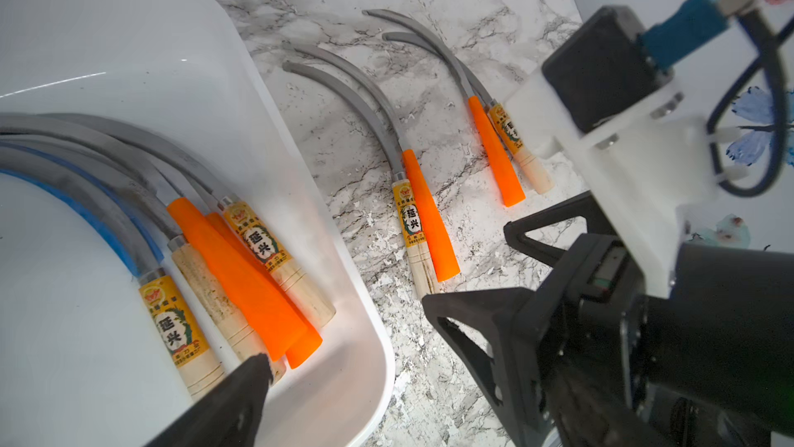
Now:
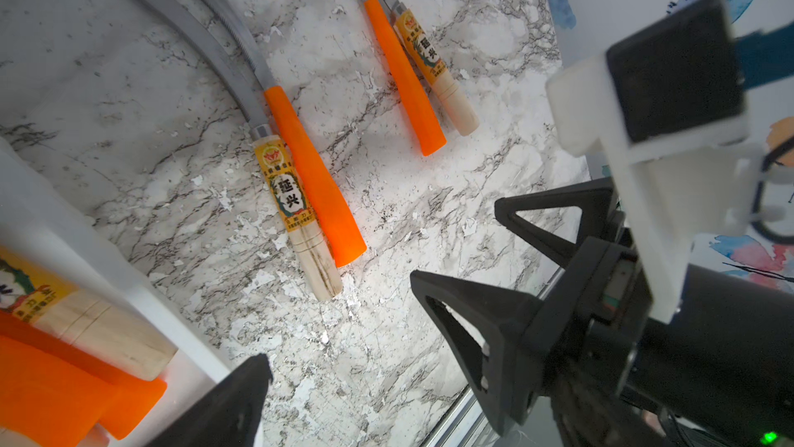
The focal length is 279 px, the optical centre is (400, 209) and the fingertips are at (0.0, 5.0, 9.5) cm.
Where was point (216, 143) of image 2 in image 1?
[370, 182]
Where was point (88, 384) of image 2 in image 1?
[292, 317]
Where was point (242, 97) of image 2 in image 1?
[390, 155]
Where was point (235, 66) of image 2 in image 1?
[388, 136]
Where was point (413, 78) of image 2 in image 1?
[500, 149]
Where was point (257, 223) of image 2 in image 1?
[386, 239]
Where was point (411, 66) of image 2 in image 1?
[499, 141]
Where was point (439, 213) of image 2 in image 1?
[517, 256]
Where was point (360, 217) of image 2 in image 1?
[455, 247]
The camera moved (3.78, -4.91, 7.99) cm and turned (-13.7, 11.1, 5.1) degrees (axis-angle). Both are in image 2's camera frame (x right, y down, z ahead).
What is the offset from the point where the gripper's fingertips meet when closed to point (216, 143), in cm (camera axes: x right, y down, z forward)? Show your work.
Same point in image 1: (370, 182)
Lens distortion: small
Corrected for the turn = (370, 182) rotated by (13.7, -11.1, -5.1) degrees = (304, 115)
Disparity in x = 304 − 216 = 88 px
Pixels from centre = 304 − 400 = -96 px
Depth = (focal length × move right − pixels from centre × move ahead) ÷ disparity = (279 × 3.78 − (-96) × 7.99) ÷ 88 = (1054.62 − (-767.04)) ÷ 88 = 1821.66 ÷ 88 = 20.7 cm
Right of the camera ≈ -13.7 cm
Down from the camera ≈ -4.6 cm
From the fingertips = (right, down, depth) − fingertips = (-13.7, -4.6, 20.7) − (0.0, 5.0, 9.5) = (-13.7, -9.6, 11.2) cm
Between the fingers? no
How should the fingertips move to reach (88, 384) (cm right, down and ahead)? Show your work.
Same point in image 1: (292, 317)
Lens distortion: small
Corrected for the turn = (292, 317) rotated by (13.7, -11.1, -5.1) degrees = (242, 263)
Disparity in x = 242 − 88 = 154 px
Pixels from centre = 242 − 400 = -158 px
Depth = (focal length × move right − pixels from centre × move ahead) ÷ disparity = (279 × 3.78 − (-158) × 7.99) ÷ 154 = (1054.62 − (-1262.42)) ÷ 154 = 2317.04 ÷ 154 = 15.0 cm
Right of the camera ≈ -16.9 cm
Down from the camera ≈ 8.8 cm
From the fingertips = (right, down, depth) − fingertips = (-16.9, 8.8, 15.0) − (0.0, 5.0, 9.5) = (-16.9, 3.8, 5.5) cm
Between the fingers? no
